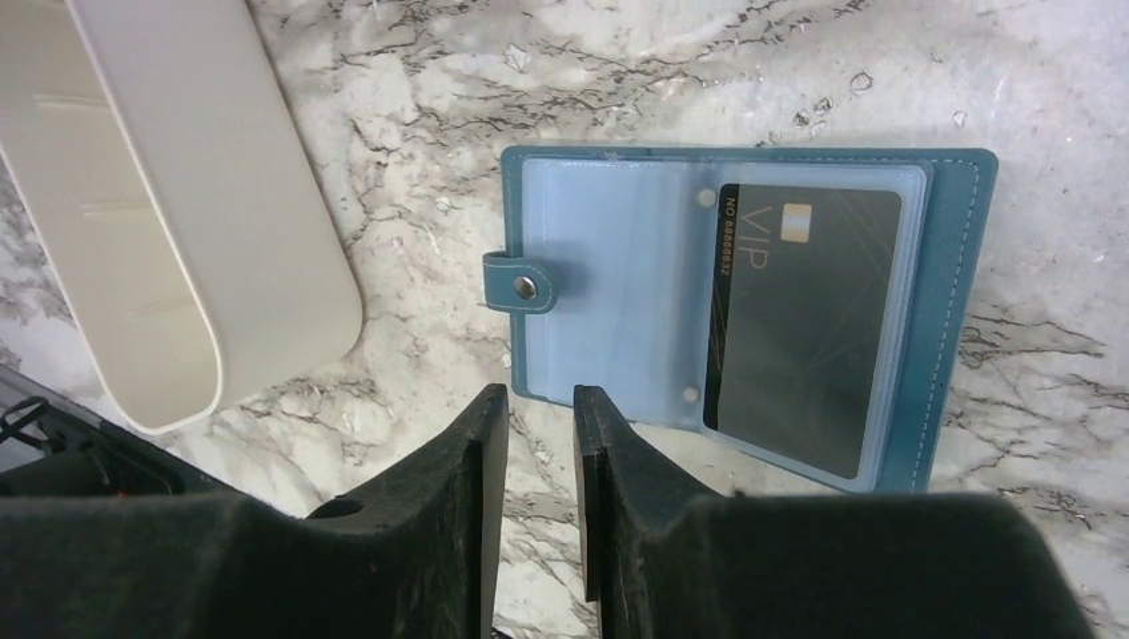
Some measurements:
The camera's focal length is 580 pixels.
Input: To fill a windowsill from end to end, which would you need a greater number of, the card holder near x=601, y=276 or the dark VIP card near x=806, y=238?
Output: The dark VIP card.
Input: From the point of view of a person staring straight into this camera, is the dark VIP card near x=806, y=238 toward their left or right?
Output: Left.
